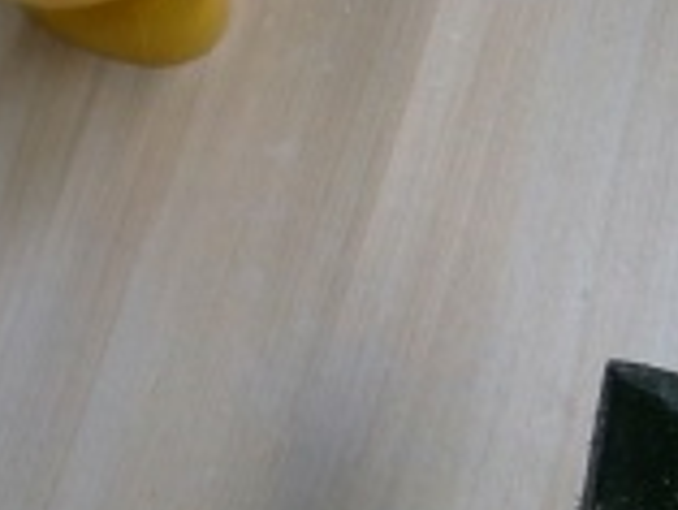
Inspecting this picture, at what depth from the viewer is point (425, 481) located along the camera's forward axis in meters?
0.168

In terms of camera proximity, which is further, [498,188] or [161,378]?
[498,188]

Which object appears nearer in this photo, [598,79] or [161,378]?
[161,378]

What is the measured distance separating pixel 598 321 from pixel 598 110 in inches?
1.71

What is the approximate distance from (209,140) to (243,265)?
2.7 cm

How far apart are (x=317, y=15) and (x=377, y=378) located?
0.253ft

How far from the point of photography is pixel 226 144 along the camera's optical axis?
7.43 inches

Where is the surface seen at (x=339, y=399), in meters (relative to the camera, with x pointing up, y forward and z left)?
(-0.027, 0.172, 0.000)

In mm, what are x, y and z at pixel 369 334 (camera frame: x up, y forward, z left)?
(-15, 177, -5)

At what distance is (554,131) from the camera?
0.196 meters

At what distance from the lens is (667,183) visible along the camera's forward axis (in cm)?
19.4

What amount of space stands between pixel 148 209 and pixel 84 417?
0.140 feet

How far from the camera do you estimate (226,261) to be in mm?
180

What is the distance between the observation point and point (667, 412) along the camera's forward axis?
91 millimetres

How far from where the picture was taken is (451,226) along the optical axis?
0.187 meters

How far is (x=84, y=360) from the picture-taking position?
170mm

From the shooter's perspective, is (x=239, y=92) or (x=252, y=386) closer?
(x=252, y=386)

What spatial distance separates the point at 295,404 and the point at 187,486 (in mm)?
25

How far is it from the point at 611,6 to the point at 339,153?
0.210ft

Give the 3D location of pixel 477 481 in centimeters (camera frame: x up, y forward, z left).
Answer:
(-4.0, 16.9, -2.4)

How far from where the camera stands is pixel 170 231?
0.593 ft
